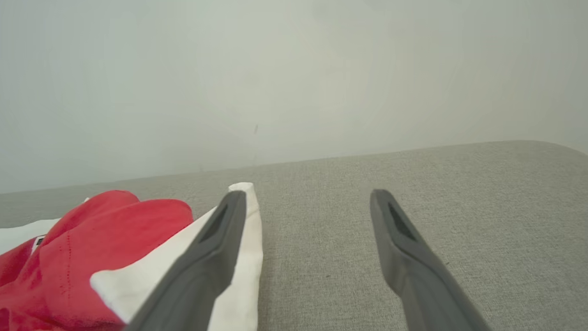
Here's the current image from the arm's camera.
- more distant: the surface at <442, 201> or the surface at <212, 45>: the surface at <212, 45>
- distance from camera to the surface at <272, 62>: 50.5 cm
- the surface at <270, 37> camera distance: 48.8 cm
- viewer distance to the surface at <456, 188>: 30.3 cm
